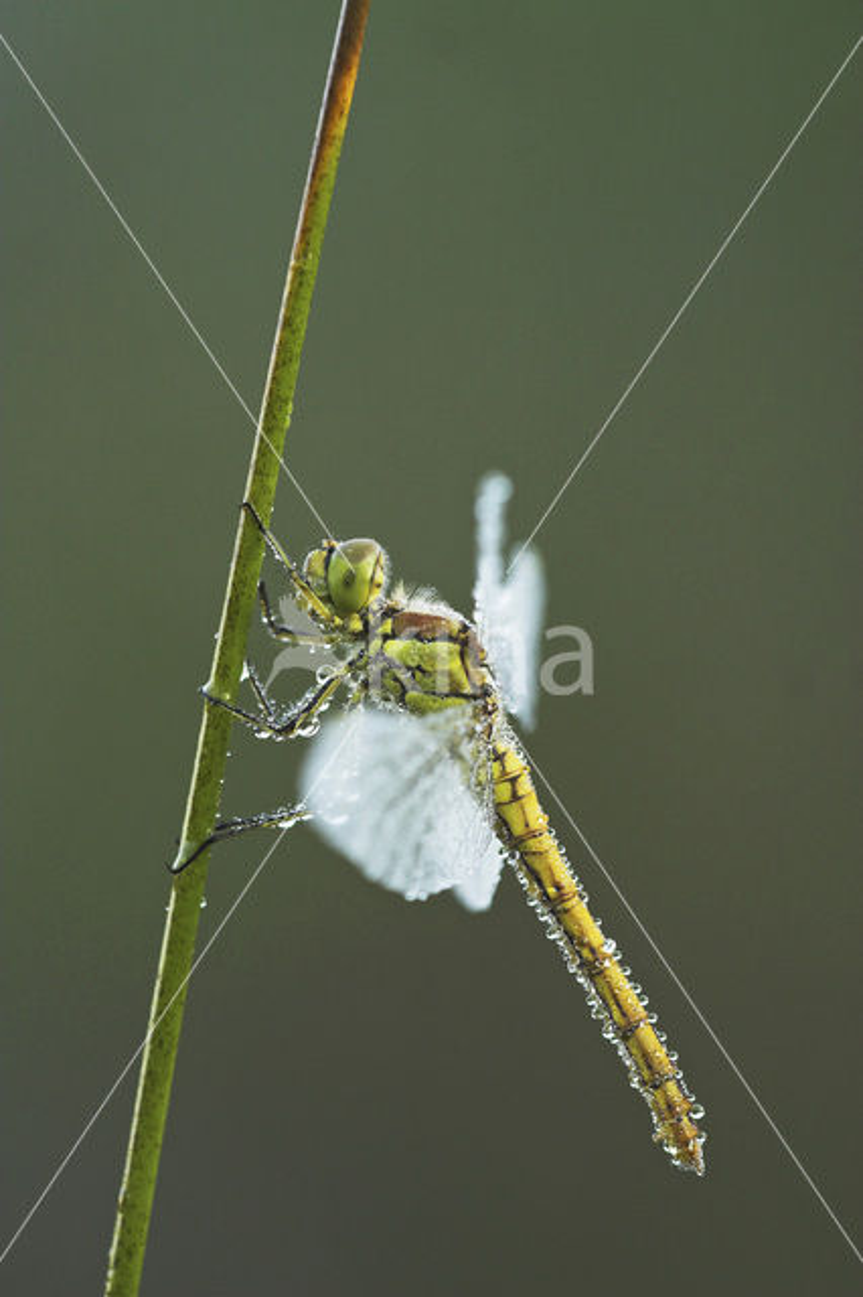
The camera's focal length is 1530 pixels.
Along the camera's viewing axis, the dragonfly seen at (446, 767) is 0.078m out.
